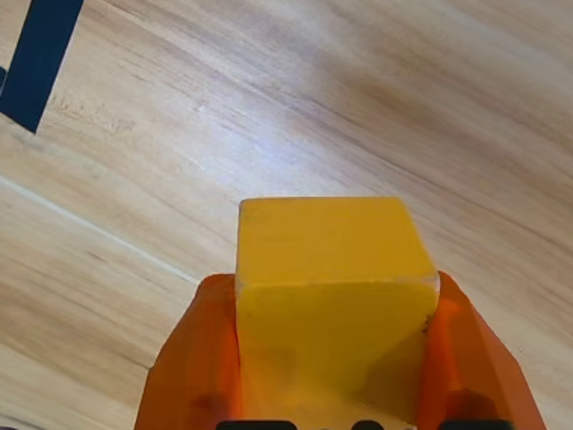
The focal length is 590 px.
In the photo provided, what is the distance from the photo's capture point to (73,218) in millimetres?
284

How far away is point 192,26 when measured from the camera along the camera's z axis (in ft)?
0.812

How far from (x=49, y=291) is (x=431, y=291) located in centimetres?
23.9

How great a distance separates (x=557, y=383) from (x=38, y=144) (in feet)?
0.895

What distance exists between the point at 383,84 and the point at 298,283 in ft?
0.508

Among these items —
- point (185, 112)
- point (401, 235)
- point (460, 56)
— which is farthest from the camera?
point (185, 112)

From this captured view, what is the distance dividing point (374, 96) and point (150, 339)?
0.164 meters

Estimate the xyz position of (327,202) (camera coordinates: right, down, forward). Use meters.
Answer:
(0.010, -0.003, 0.138)

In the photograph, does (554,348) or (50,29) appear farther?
(554,348)

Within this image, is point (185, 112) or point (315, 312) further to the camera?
point (185, 112)

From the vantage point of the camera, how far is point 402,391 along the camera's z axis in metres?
0.123

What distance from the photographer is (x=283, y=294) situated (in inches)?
4.40

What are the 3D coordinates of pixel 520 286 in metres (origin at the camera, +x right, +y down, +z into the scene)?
(0.109, 0.033, 0.270)

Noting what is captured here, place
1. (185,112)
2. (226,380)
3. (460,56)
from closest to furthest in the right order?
1. (226,380)
2. (460,56)
3. (185,112)

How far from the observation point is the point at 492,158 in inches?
9.89

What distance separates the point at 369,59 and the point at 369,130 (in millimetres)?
29

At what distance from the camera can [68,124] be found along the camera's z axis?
268 mm

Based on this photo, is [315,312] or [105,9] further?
[105,9]

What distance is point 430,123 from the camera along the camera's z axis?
0.249 m

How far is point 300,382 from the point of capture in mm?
121

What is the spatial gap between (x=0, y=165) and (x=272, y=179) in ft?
0.418

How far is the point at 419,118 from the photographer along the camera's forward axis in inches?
9.81

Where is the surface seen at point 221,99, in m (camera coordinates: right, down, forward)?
(-0.027, -0.049, 0.256)
